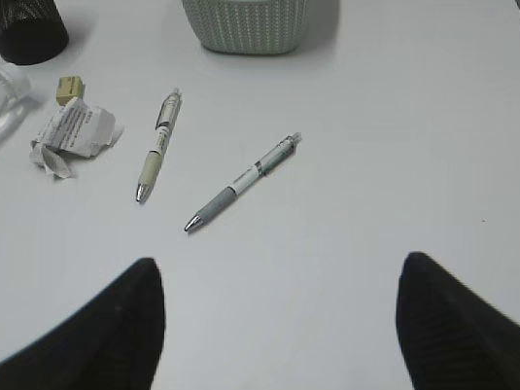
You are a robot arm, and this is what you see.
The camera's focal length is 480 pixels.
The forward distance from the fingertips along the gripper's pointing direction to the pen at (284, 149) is 31.4 centimeters.
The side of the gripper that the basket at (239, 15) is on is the left.
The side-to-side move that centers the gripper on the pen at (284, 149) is 0.7 centimeters right.
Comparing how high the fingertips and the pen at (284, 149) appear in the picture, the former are lower.
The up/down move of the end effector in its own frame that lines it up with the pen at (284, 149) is 7.2 centimeters down.
